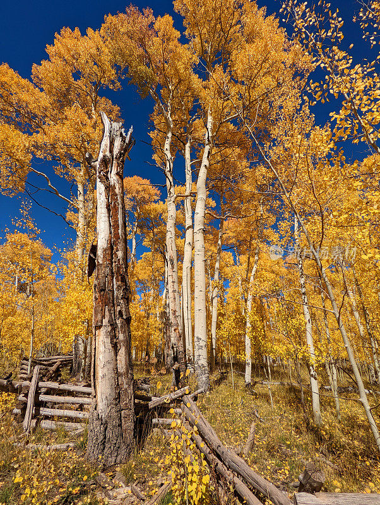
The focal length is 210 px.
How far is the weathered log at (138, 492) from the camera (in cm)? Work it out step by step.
Endpoints: (130, 485), (144, 500)
Physical size ≈ 25.8 cm
Size in the image = √((144 − 130)² + (500 − 485)²) = 21 px
Depth = focal length × physical size / size in the image = 210 × 25.8 / 21 = 258.0 cm
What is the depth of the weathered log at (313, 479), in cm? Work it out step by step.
Endpoints: (311, 462), (311, 493)
Physical size ≈ 29.7 cm
Size in the image = 493 − 462 = 31 px
Depth = focal length × physical size / size in the image = 210 × 29.7 / 31 = 201.2 cm
